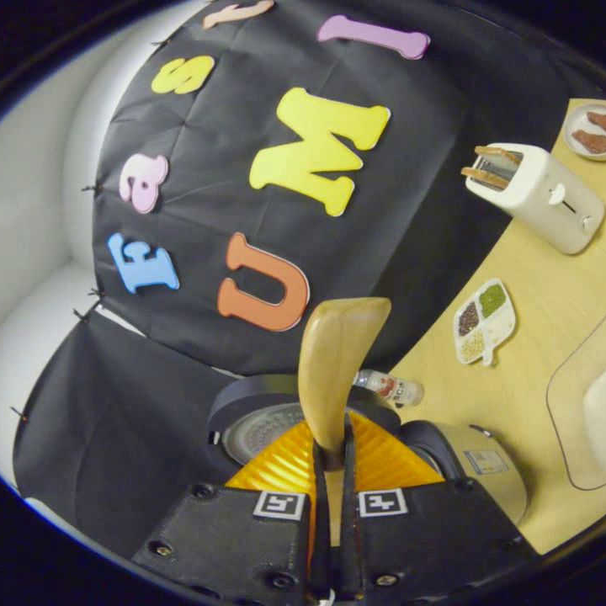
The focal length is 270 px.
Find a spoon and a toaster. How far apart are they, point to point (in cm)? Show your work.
Spoon: at (336, 362), depth ≈ 8.7 cm
Toaster: at (541, 194), depth ≈ 24.1 cm
Gap across the image ≈ 34.3 cm
Depth gap = 24.1 - 8.7 = 15.4 cm
Straight-line distance = √(gap across the image² + depth gap²) = √(34.3² + 15.4²) = 37.6 cm
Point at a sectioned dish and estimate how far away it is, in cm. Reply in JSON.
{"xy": [486, 321], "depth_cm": 49.5}
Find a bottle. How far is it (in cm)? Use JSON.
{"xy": [390, 387], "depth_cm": 53.3}
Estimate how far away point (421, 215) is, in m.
0.584
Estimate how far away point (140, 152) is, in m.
0.564
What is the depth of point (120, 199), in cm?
65.9
